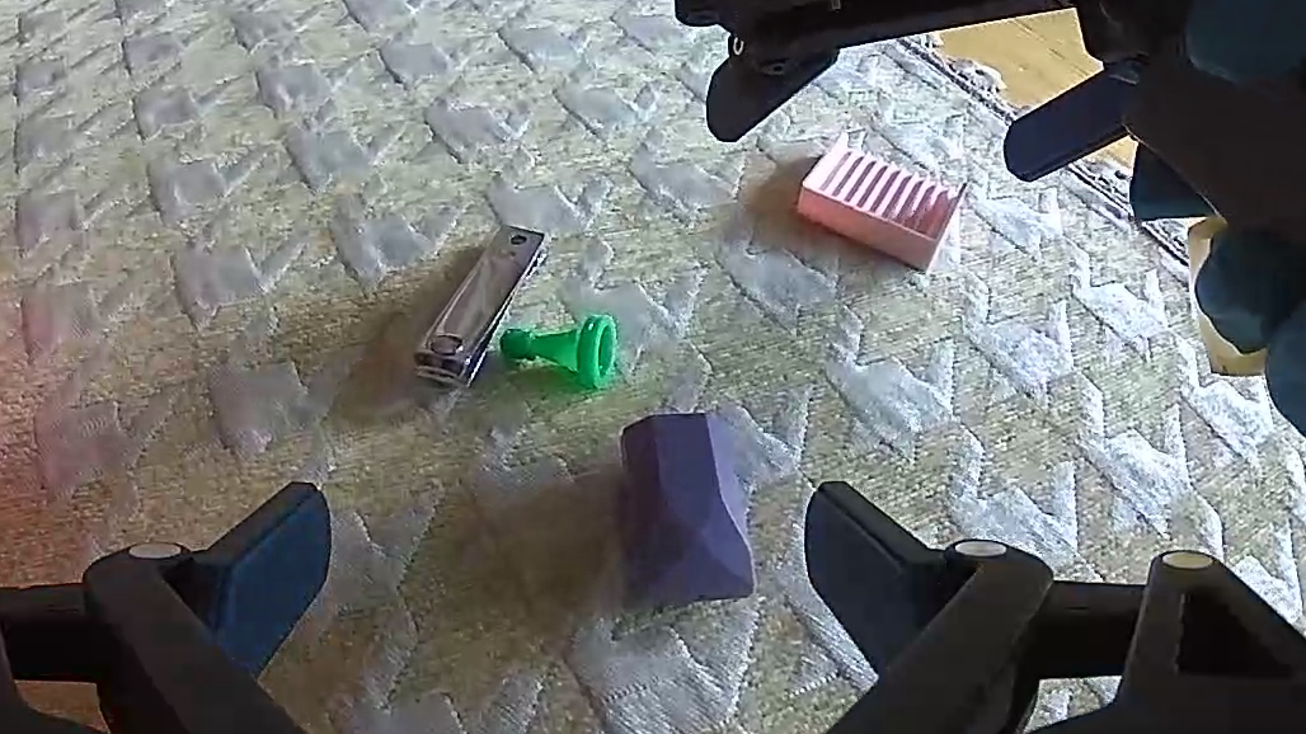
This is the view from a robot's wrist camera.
If I poke the quilted cloth @ (167,166) on its right side, will it slide toward the centre of the photo?
No
Moving sideways at a steady speed, the quilted cloth @ (167,166) would exit the picture quickest by heading which way, right or left?
Left
